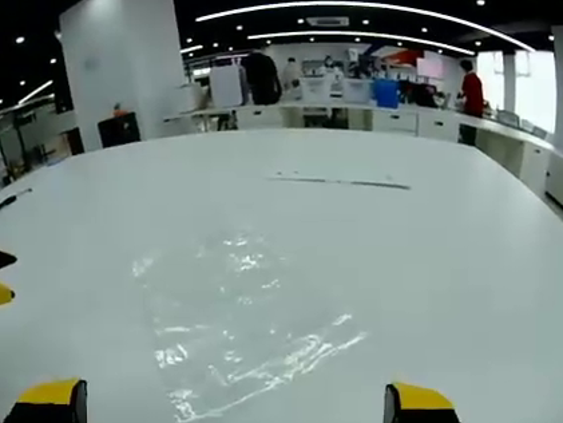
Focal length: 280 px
Along the viewing direction, how far away is the spot at 246,241? (Unit: mm) Roughly is fine.
373
depth from camera for the spot at 308,39
(Unit: mm) Roughly is fine.
5063
Need depth of the spot at 103,127 from the camera. (Unit: mm) Roughly is fine.
2073
Which is closer to the camera if you compare the spot at 163,378 and the spot at 300,66?
spot at 163,378
Let me know the depth of the spot at 228,182. (Unit: mm) Roughly is fine.
585
